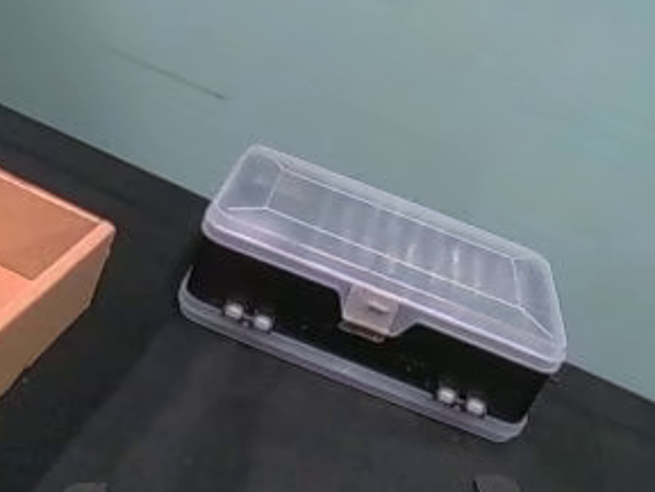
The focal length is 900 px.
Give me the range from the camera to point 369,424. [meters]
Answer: About 0.369 m from the camera.
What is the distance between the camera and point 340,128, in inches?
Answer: Point 340,128 sits about 28.6 in away.
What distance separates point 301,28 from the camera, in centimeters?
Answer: I'd say 70.0 cm.
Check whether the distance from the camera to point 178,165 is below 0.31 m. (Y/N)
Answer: N
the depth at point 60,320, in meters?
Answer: Depth: 0.328 m.
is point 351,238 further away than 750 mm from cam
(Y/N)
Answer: N
